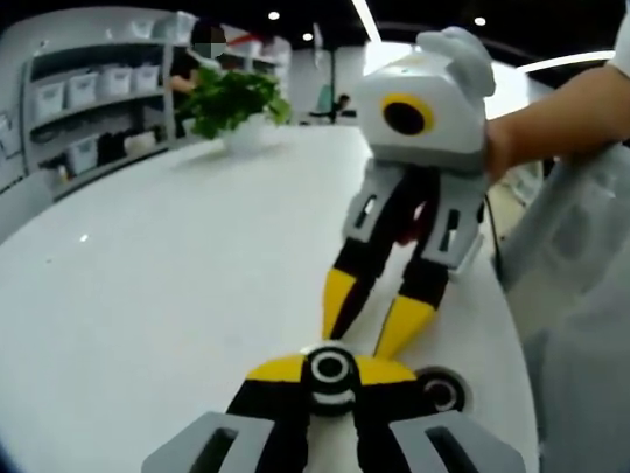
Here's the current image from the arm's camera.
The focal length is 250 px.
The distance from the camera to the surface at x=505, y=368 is 12 centimeters.
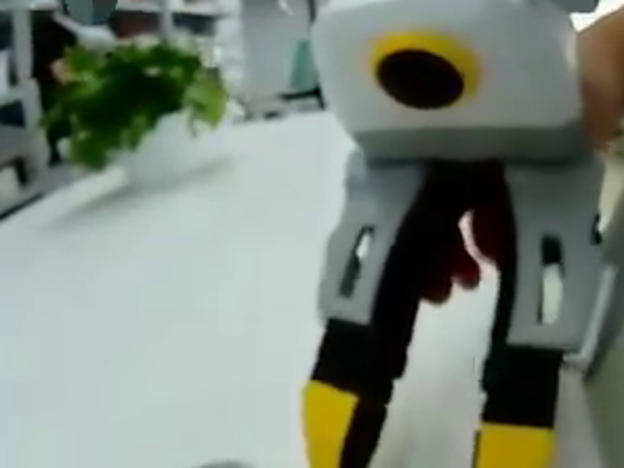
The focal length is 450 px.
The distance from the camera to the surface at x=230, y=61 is 433 centimeters.
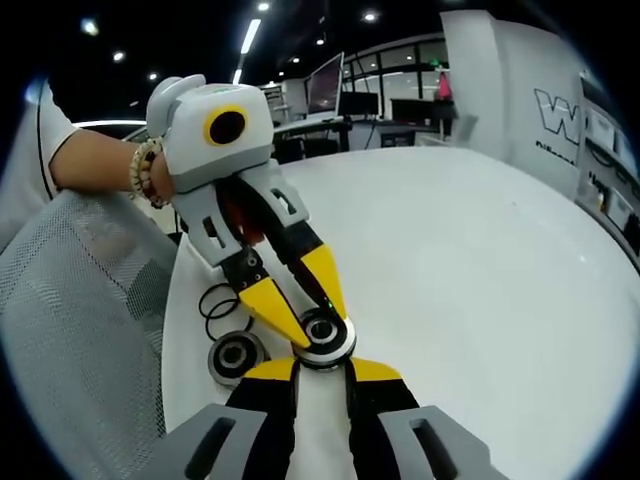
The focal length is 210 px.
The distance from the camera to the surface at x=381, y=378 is 8 centimeters.
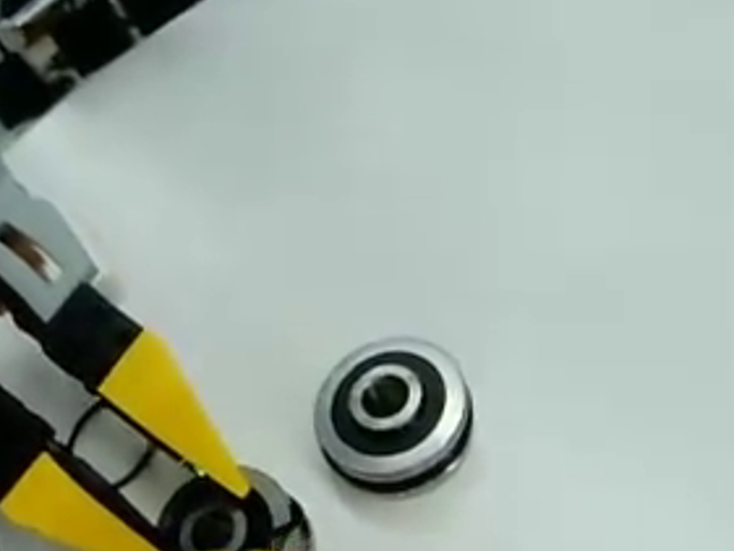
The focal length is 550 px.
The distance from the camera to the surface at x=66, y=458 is 12 centimeters.
